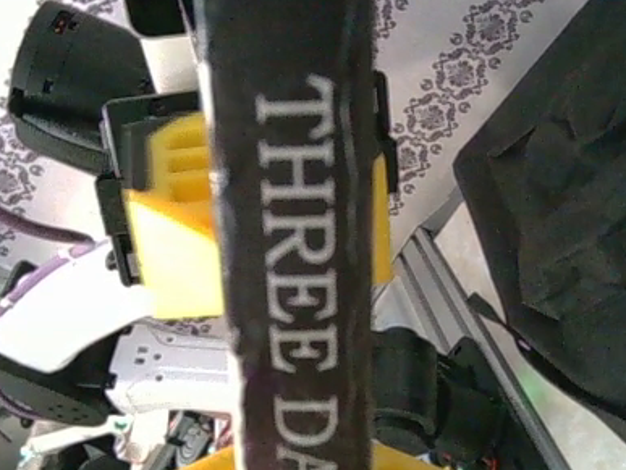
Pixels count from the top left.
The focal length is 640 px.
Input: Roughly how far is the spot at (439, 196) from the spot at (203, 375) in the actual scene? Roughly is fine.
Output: Around 421 millimeters
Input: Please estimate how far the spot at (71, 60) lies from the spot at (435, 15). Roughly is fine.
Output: Around 524 millimeters
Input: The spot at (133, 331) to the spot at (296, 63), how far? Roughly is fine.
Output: Around 501 millimeters
